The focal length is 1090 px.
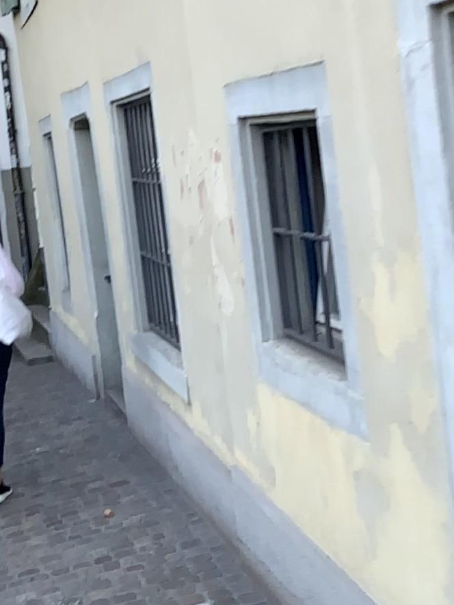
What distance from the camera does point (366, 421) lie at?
9.66 feet

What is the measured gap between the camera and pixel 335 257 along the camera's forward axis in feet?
9.78

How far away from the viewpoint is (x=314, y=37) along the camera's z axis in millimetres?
2823

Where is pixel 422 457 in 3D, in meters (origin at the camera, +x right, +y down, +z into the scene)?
(0.46, 0.36, 2.58)

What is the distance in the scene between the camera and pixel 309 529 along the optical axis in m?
3.62

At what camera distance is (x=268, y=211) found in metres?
3.74

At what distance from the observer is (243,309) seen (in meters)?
4.06

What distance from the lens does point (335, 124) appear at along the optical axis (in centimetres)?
277

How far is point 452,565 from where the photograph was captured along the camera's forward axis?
8.20ft

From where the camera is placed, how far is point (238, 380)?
13.9 ft
